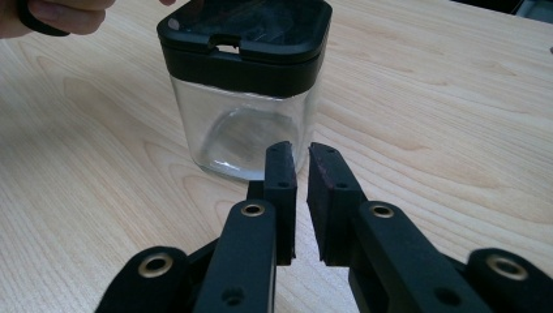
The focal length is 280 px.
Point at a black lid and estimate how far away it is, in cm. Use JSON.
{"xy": [275, 29], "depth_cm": 12.2}
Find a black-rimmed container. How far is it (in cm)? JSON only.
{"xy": [243, 46], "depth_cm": 11.2}
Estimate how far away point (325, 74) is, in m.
0.261
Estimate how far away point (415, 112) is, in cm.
22.6
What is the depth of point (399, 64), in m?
0.278
